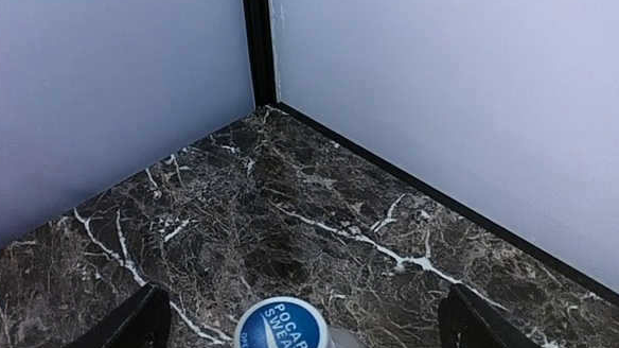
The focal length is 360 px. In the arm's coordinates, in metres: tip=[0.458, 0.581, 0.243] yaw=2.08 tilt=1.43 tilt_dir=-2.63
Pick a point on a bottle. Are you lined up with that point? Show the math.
Bottle: pixel (285, 338)
Spot straight below the gripper: (306, 322)
Error right in the image ≈ -0.007 m
Error up in the image ≈ -0.006 m
Image right, in the arm's axes = (cos(yaw), sin(yaw)) = (cos(2.08), sin(2.08)) = (-0.487, 0.873)
Image up, in the arm's axes = (-sin(yaw), cos(yaw)) = (-0.873, -0.487)
Move = error right × image right + error up × image up = -0.007 × (-0.487, 0.873) + (-0.006) × (-0.873, -0.487) = (0.009, -0.003) m
Target = tip + move = (0.458, 0.581) + (0.009, -0.003) = (0.467, 0.578) m
Distance to move = √(0.009² + (-0.003)²) = 0.009 m
Lined up (within 0.02 m)? 0.009 < 0.02, so yes
